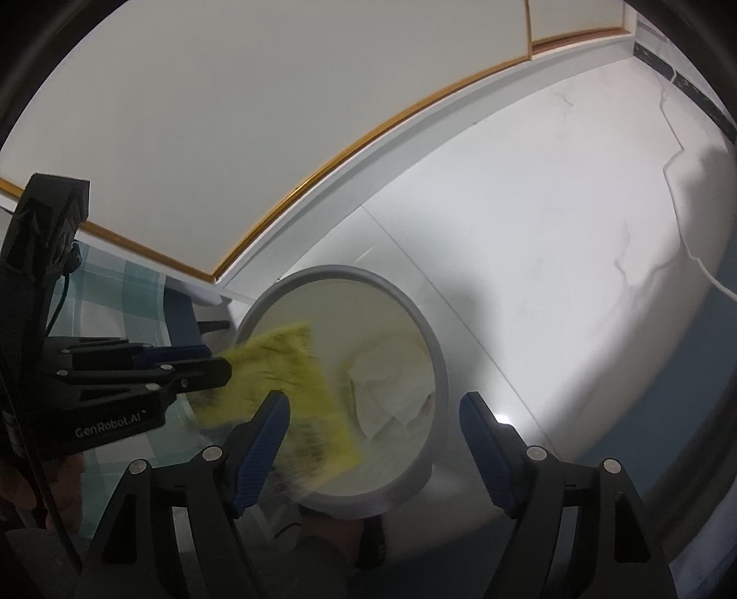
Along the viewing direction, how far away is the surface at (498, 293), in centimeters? about 37.3 cm
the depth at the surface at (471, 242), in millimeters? about 400 mm
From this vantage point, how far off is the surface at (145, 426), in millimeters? about 93 mm
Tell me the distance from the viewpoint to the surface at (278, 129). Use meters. about 0.281 m
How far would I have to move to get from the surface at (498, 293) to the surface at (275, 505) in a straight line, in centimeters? about 41.0 cm
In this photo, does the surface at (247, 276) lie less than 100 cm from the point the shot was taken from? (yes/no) yes
